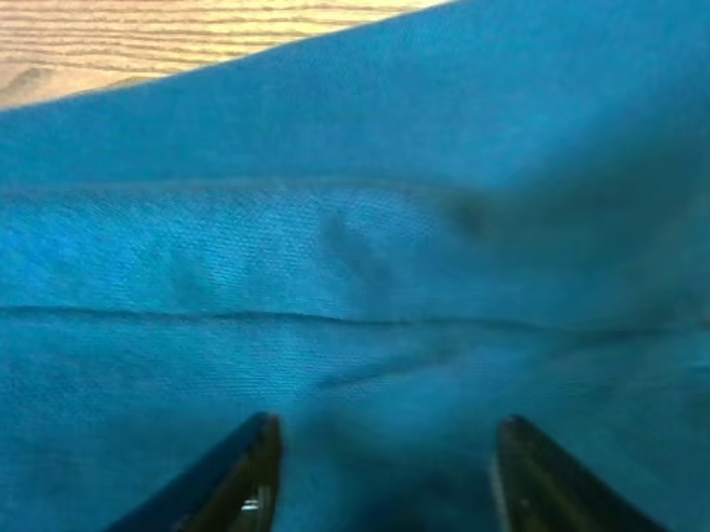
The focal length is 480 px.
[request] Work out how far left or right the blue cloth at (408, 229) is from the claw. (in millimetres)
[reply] right 7 mm
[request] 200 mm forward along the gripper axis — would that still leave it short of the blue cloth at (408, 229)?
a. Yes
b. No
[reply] b
